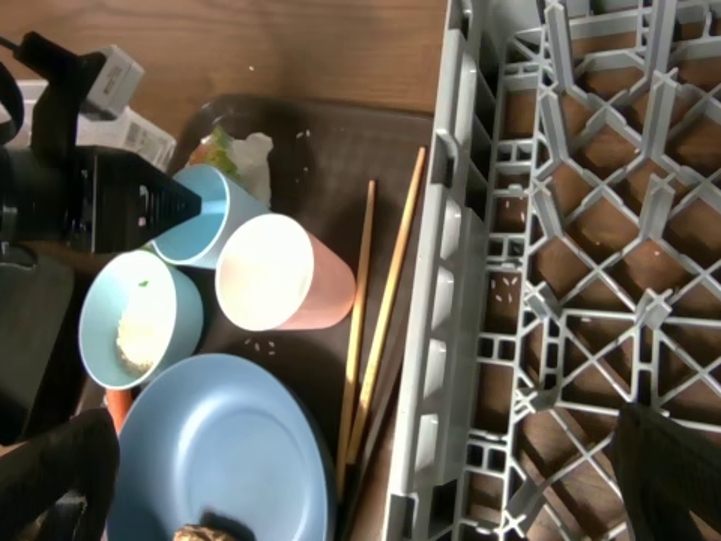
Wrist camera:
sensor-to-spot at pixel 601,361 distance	280 millimetres
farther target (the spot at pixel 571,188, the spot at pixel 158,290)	the spot at pixel 158,290
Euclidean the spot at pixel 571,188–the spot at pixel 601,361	113 millimetres
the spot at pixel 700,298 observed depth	269 millimetres
